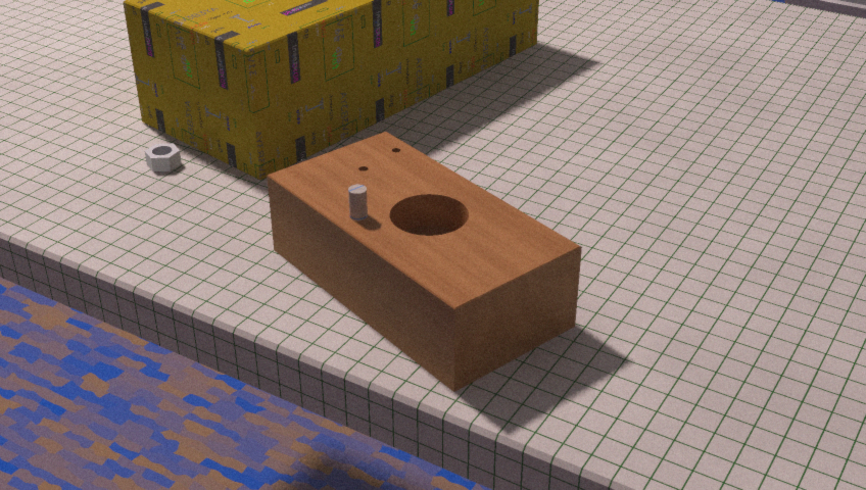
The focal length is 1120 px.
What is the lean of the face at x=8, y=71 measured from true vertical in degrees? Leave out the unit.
90
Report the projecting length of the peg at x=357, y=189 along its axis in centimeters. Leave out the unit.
1.3
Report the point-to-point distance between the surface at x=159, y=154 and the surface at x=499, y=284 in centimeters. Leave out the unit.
24.8
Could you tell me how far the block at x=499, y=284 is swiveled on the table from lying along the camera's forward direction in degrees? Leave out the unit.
39
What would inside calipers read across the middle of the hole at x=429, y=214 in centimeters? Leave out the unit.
3.4
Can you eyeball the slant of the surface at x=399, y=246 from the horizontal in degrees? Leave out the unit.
0
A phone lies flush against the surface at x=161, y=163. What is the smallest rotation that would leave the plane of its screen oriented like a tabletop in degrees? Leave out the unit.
89
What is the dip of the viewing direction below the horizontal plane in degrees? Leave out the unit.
33
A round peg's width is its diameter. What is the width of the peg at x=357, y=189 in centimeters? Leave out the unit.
0.8
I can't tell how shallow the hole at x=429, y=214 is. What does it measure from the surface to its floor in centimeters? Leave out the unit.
1.6
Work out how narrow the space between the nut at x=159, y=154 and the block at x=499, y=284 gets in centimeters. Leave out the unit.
9.9
